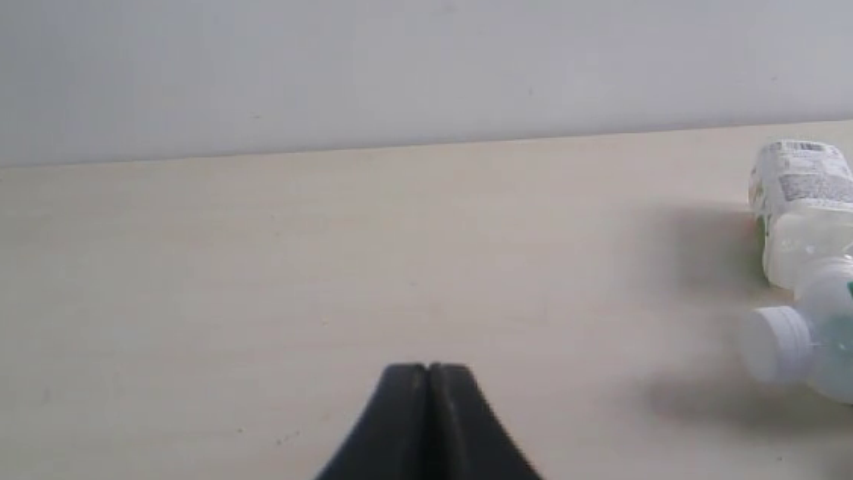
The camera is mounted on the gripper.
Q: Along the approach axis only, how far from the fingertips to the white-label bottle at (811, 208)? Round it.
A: 34 centimetres.
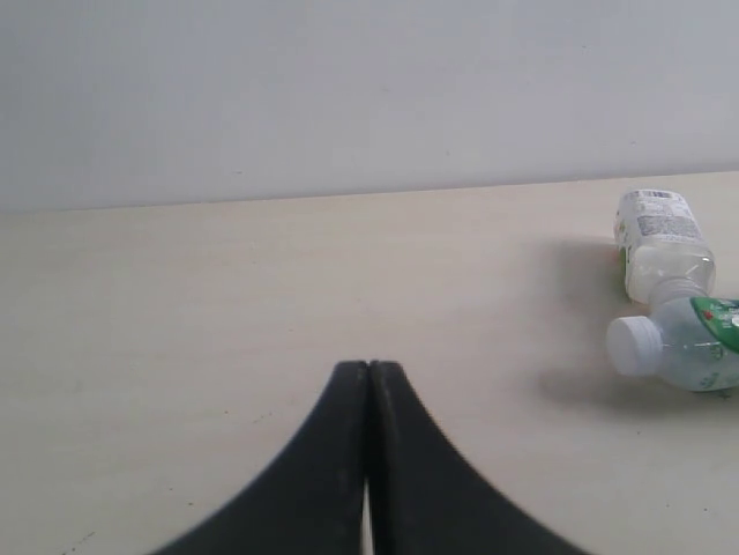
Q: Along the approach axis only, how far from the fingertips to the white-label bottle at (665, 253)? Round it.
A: 34 centimetres.
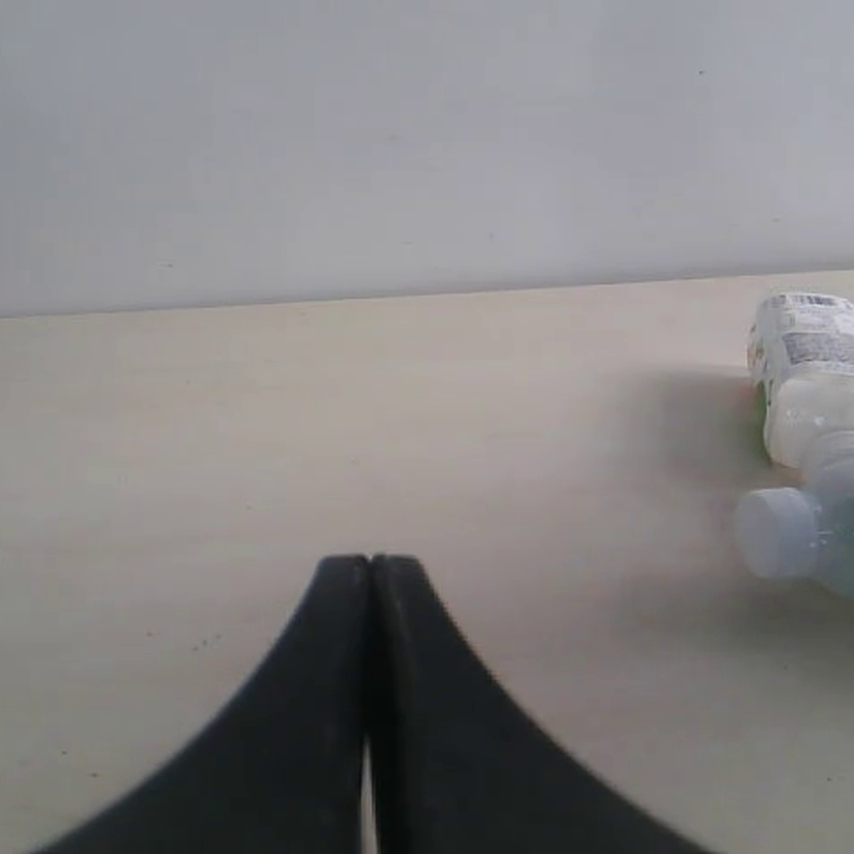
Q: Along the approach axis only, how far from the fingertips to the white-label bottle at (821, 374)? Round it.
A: 34 centimetres.
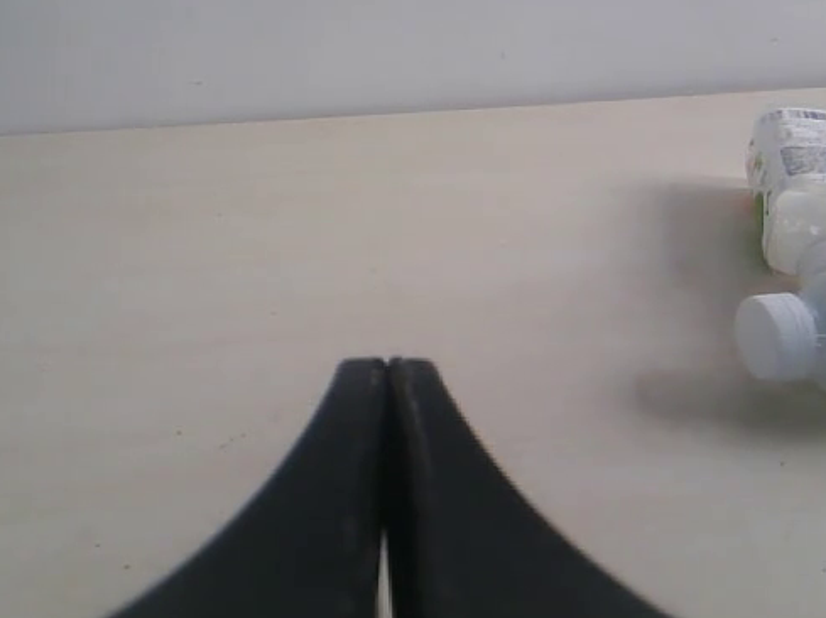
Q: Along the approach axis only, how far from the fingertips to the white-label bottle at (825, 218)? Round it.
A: 33 centimetres.
